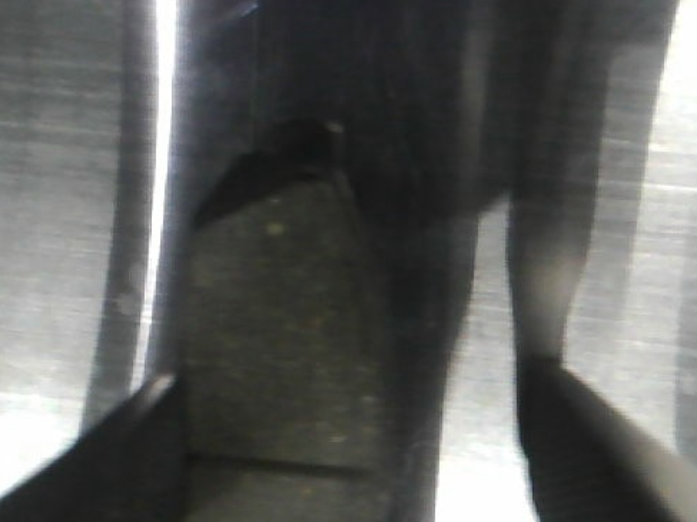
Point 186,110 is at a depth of 12 cm.
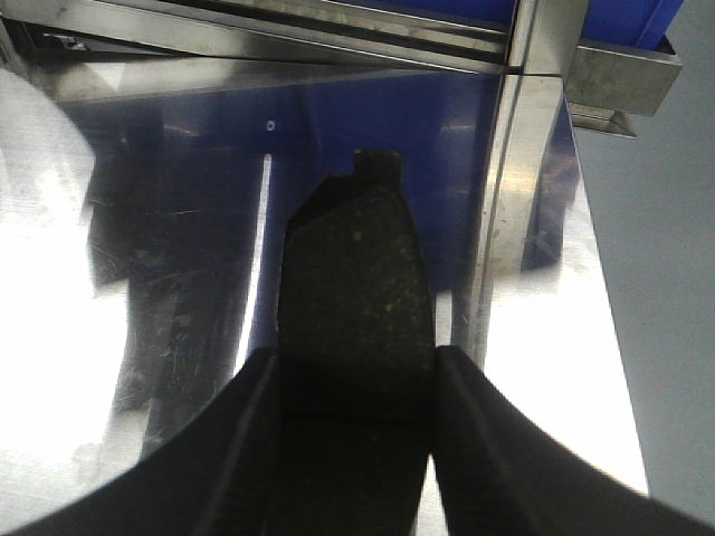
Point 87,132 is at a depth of 52 cm.
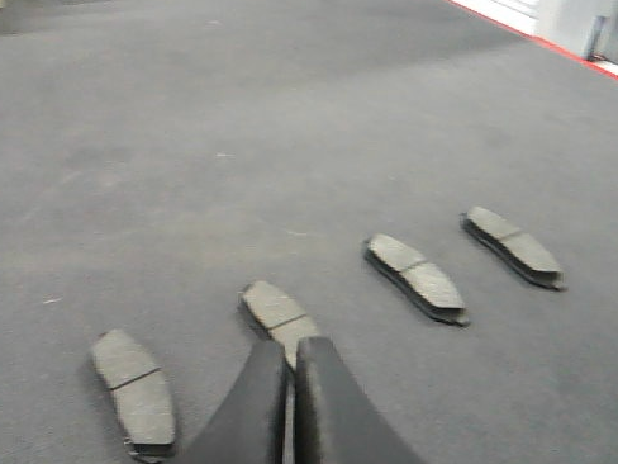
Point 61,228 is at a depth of 53 cm.
